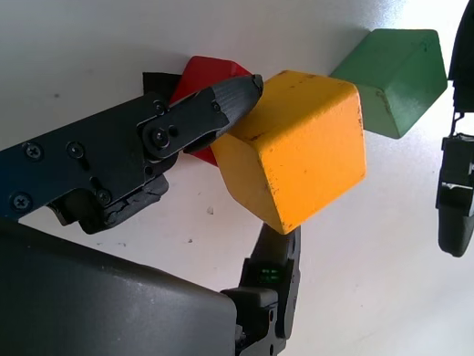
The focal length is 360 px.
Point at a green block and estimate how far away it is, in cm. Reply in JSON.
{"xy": [396, 68], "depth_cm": 20.0}
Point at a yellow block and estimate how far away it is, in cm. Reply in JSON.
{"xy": [293, 155], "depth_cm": 12.8}
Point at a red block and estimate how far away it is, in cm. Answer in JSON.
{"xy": [203, 72], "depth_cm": 17.5}
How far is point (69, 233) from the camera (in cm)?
20.0
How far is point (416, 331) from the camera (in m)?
0.447
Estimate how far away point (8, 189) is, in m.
0.072
